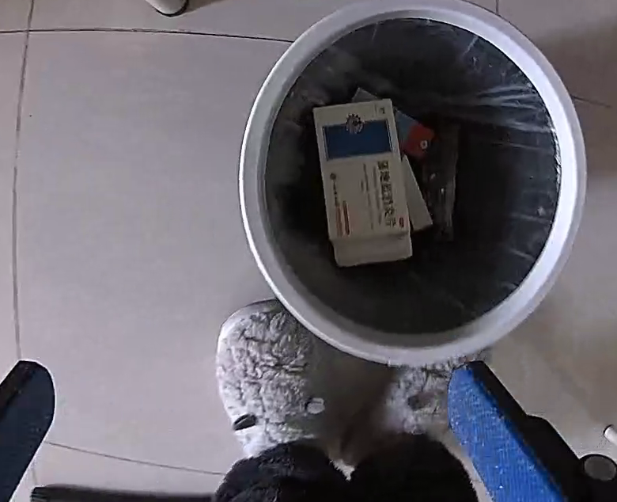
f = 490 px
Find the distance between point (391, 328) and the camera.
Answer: The camera is 35.1 cm from point (391, 328).
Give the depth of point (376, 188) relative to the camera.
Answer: Looks like 41.9 cm.
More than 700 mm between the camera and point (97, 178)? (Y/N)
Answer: N
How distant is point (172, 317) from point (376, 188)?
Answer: 32.4 cm or so.
